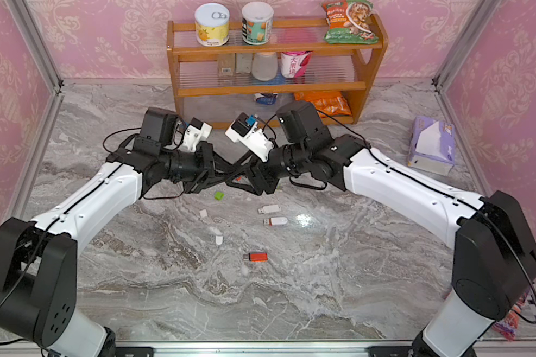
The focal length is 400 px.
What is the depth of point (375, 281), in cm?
85.9
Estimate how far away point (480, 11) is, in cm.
104.0
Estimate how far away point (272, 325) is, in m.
0.803
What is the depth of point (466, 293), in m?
0.491
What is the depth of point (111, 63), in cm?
121.5
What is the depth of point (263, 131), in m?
0.739
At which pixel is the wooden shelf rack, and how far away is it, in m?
(214, 85), 1.047 m
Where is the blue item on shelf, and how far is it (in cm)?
(267, 99), 112.6 cm
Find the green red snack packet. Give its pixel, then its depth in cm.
(349, 23), 88.6 cm
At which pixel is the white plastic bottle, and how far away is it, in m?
(265, 64), 1.004 m
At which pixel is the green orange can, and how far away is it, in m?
(257, 16), 0.859 m
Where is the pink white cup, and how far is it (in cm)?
(294, 64), 98.0 cm
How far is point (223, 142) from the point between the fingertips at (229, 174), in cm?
9.5
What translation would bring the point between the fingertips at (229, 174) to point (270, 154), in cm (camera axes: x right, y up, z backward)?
7.5, 4.7, 7.1
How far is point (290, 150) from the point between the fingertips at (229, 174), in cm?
15.4
